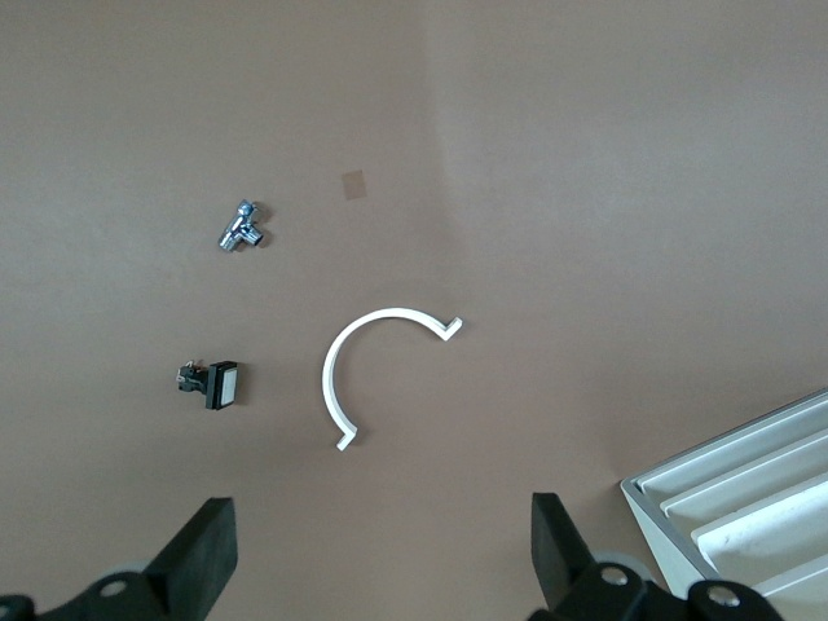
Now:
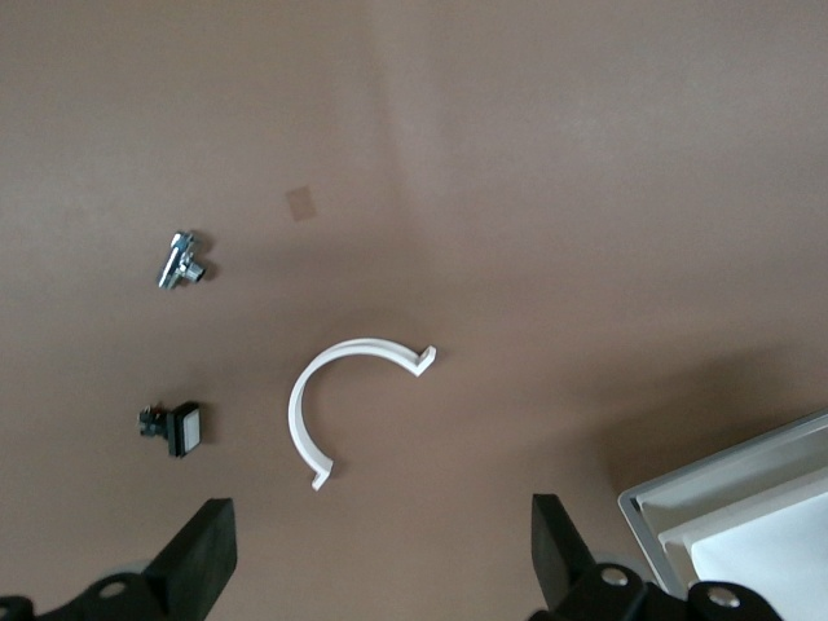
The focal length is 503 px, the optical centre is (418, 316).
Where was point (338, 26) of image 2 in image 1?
[400, 44]
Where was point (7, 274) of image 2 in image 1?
[83, 230]
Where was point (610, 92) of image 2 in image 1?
[617, 110]
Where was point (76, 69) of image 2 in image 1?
[180, 62]
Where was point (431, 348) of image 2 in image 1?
[457, 319]
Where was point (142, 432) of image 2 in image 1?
[181, 387]
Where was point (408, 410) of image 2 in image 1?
[432, 379]
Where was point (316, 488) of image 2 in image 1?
[340, 450]
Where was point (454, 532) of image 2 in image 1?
[467, 506]
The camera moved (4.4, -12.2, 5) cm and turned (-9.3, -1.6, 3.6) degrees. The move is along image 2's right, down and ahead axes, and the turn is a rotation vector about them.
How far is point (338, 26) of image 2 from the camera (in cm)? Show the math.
Match in image 1: (400, 44)
Lens distortion: small
Without the rotation = (400, 44) rotated by (9.3, 1.6, -3.6) degrees = (391, -71)
Shift in y = -71 − 26 = -97 px
Pixels from centre = -71 − 316 = -387 px
Depth = (focal length × move down − pixels from centre × move ahead) / shift = (503 × (-12.2) − (-387) × 5) / (-97) = (-6136.6 − (-1935)) / (-97) = -4201.6 / (-97) = 43.3 cm
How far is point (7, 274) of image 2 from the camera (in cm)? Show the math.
Match in image 1: (83, 230)
Lens distortion: small
Without the rotation = (83, 230) rotated by (9.3, 1.6, -3.6) degrees = (83, 167)
Shift in y = 167 − 274 = -107 px
Pixels from centre = 167 − 316 = -149 px
Depth = (focal length × move down − pixels from centre × move ahead) / shift = (503 × (-12.2) − (-149) × 5) / (-107) = (-6136.6 − (-745)) / (-107) = -5391.6 / (-107) = 50.4 cm
